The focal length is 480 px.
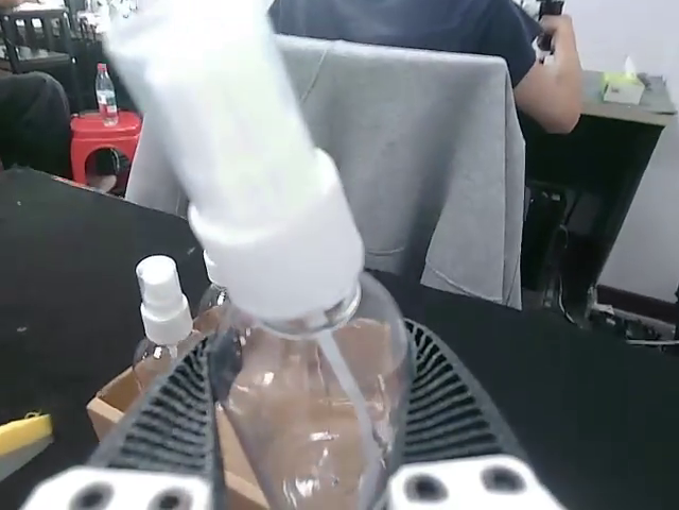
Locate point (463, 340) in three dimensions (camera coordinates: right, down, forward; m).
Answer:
(0.110, 0.077, 0.409)

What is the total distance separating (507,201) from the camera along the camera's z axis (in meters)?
0.603

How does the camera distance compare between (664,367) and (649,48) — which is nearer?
(664,367)

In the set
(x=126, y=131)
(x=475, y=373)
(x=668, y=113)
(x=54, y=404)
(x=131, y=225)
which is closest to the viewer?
(x=54, y=404)

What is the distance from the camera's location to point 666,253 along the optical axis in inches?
55.34

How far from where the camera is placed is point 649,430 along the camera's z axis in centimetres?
33.4

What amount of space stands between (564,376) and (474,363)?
6.9cm

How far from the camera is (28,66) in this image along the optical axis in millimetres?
1507

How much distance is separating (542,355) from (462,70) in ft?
1.064

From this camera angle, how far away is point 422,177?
619 millimetres

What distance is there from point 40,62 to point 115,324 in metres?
1.489

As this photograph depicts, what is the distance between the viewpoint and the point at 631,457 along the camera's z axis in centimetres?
31.5

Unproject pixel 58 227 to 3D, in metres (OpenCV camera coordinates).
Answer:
(-0.297, -0.024, 0.523)

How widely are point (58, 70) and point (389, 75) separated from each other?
141.6 centimetres

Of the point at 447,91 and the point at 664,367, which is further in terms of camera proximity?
the point at 447,91

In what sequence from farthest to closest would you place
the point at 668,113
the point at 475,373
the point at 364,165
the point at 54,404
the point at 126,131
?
the point at 126,131 → the point at 668,113 → the point at 364,165 → the point at 475,373 → the point at 54,404

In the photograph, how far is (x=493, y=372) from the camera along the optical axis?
37.7 centimetres

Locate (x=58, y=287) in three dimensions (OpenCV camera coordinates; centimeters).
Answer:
(-24.9, 3.4, 43.8)

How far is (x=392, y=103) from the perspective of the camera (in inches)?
22.79

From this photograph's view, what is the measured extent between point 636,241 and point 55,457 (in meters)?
1.558

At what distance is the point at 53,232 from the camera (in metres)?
0.516

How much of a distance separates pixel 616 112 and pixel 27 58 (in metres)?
1.736
